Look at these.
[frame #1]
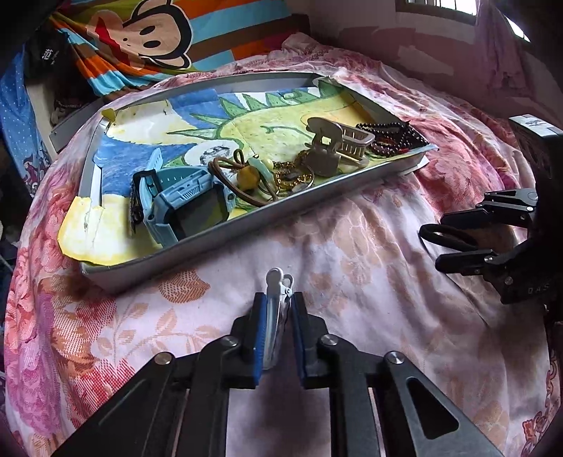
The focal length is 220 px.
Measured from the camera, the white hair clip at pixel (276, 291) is 11.4 cm away.
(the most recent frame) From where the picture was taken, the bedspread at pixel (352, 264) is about 12.8 cm away.
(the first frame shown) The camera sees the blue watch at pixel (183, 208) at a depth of 10.5 cm.
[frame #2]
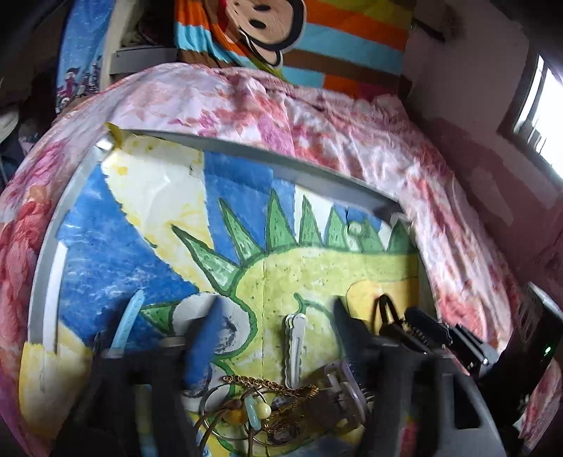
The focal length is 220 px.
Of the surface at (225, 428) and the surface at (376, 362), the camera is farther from the surface at (225, 428).
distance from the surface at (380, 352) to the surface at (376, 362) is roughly 0.4 cm
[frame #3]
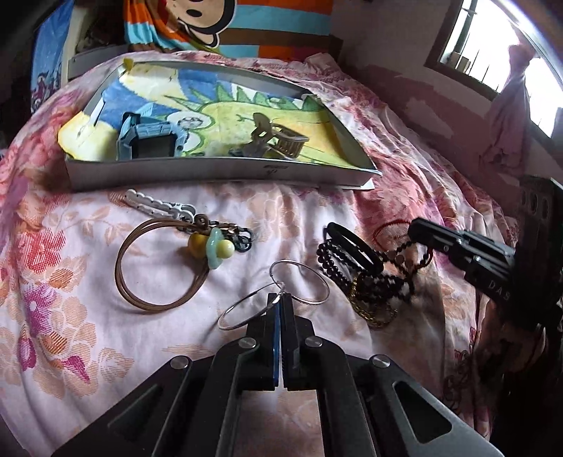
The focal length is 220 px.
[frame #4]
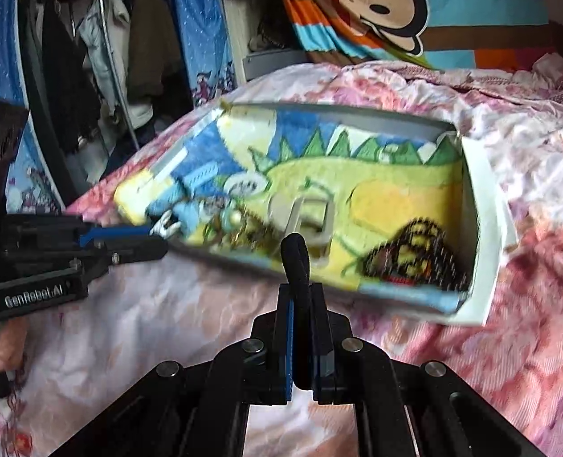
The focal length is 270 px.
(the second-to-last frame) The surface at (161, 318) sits 10.1 cm from the camera.
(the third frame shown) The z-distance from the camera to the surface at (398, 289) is 16.2 cm.
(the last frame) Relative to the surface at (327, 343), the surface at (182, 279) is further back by 15.5 cm.
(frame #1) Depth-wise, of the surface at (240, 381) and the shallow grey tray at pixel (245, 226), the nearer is the surface at (240, 381).
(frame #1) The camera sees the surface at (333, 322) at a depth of 10.8 cm.
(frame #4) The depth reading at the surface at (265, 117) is 38.4 cm.
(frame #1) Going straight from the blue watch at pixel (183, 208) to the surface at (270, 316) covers 7.2 cm.
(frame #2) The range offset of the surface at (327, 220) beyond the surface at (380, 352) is 15.1 cm.
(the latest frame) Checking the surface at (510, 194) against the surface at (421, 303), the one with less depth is the surface at (421, 303).
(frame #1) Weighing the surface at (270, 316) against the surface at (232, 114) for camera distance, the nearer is the surface at (270, 316).
